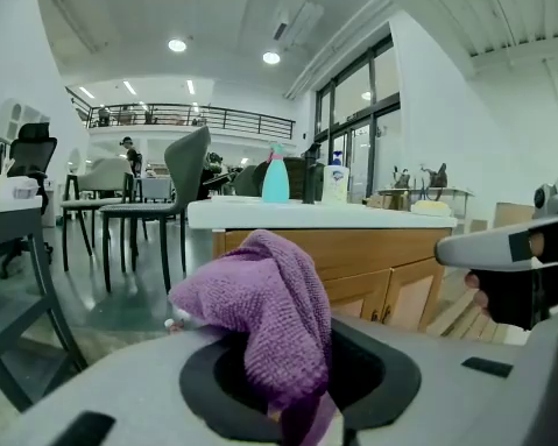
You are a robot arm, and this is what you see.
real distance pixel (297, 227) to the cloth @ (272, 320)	14.0 cm
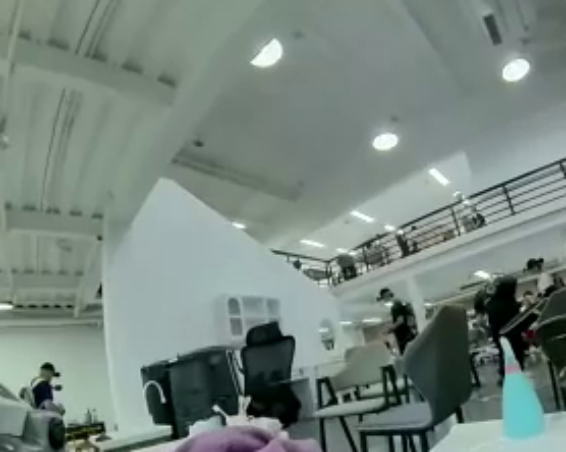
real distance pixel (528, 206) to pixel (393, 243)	302.8 cm
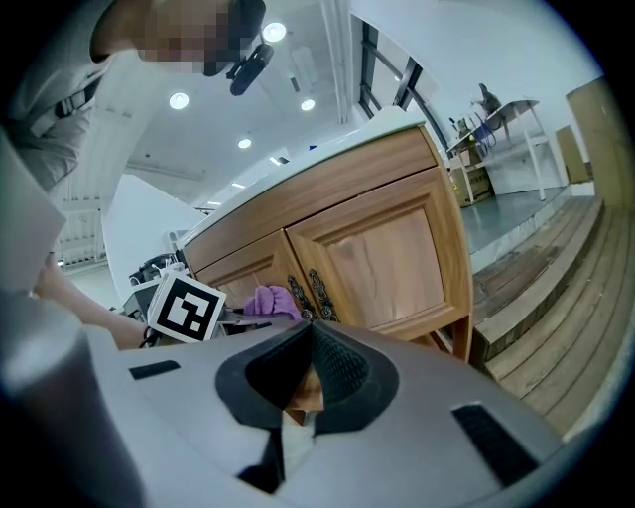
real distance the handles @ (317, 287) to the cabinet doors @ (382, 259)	11.9 cm
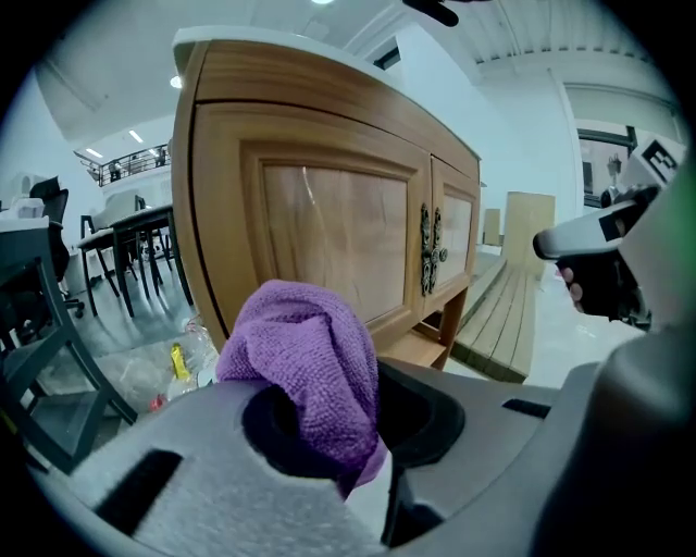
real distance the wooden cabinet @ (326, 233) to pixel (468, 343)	74.7 cm
